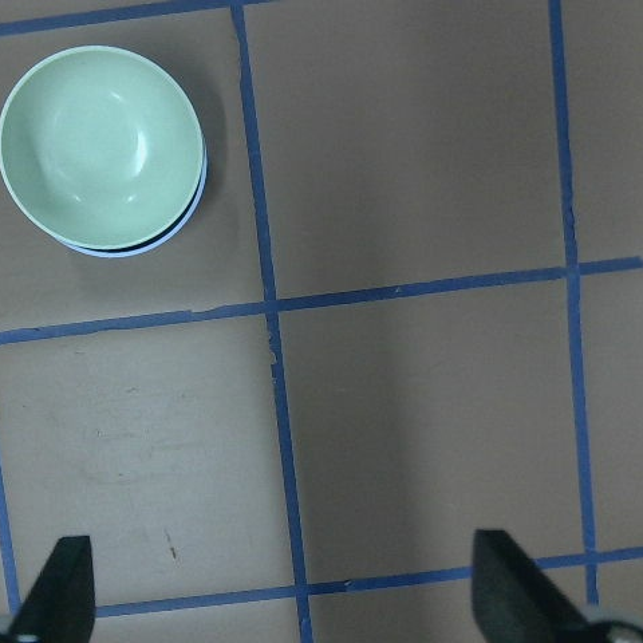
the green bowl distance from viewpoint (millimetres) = 476
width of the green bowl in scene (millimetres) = 144
